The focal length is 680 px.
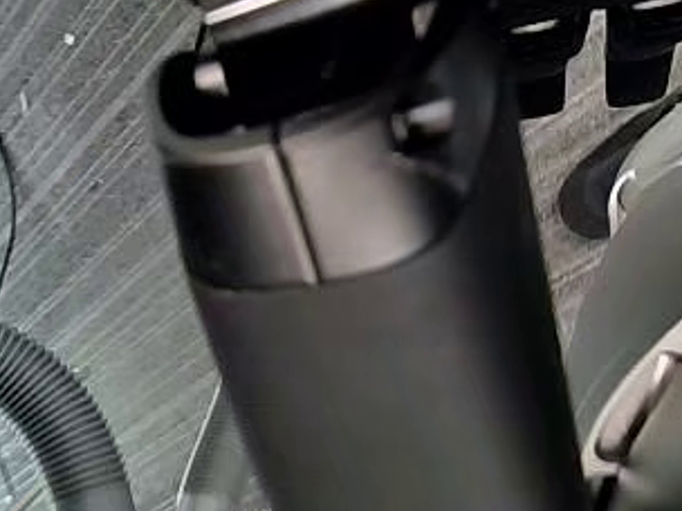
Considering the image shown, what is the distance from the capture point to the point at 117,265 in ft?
2.59

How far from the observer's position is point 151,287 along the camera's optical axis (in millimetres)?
781

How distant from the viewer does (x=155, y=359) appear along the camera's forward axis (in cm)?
78.7

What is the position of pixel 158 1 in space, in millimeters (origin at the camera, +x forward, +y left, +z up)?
(747, 193, 267)

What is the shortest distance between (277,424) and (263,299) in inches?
0.47

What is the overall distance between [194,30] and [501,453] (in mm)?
747

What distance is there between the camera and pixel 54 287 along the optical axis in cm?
81.0

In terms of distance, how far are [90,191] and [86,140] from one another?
0.06 metres

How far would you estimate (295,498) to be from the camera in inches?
2.32

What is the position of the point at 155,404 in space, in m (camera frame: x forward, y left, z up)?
(0.790, 0.219, -0.177)

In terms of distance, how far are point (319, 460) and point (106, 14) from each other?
0.80 metres

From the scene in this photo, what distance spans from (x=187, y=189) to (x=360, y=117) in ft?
0.04

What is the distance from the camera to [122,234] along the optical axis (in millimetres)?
784

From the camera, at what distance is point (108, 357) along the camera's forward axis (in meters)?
0.80

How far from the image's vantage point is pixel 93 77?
0.78m

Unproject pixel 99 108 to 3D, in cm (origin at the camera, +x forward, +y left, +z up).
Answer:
(77.6, 26.9, 16.2)

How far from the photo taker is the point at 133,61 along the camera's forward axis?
0.76 m
